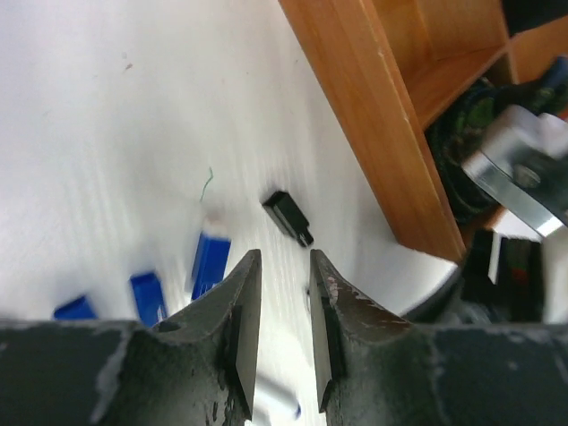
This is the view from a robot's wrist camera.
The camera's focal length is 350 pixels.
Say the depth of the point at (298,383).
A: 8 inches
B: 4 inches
A
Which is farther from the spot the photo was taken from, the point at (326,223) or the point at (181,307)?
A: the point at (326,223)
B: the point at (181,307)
A
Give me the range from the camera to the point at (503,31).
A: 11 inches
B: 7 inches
B
